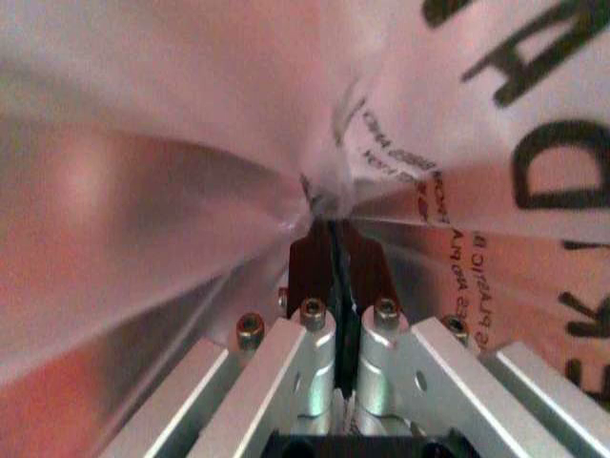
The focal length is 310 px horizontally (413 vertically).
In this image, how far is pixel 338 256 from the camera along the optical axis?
11.2cm
